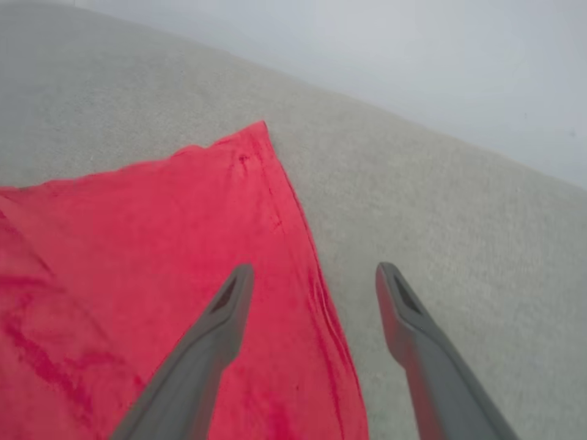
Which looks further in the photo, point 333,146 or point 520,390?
point 333,146

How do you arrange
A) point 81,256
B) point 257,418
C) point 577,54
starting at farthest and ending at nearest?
point 577,54 → point 81,256 → point 257,418

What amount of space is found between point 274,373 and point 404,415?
8.7cm

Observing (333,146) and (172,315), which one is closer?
(172,315)

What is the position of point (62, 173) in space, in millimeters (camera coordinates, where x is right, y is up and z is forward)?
(-207, 42, 273)

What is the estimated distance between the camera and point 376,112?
0.327m

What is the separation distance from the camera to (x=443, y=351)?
68mm

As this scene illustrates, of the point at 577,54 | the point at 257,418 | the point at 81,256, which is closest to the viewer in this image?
the point at 257,418

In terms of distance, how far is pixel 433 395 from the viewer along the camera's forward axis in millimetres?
60

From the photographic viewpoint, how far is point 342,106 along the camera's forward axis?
326 mm

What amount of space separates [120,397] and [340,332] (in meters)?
0.147

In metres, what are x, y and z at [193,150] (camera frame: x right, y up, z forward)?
(-0.090, 0.063, 0.277)

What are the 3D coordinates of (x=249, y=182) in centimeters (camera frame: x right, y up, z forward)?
(-3.8, 3.2, 26.2)

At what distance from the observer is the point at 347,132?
30.2 cm

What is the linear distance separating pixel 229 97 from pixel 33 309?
251 millimetres

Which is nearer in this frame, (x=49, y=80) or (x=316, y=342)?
(x=316, y=342)

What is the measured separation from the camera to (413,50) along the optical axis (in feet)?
1.263

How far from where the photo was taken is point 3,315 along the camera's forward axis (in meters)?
0.222

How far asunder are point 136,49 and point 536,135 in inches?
21.55

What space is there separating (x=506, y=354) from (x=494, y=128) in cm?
35.1

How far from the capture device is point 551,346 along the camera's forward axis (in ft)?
0.672

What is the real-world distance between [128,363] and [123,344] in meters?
0.013

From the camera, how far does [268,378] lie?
194 mm
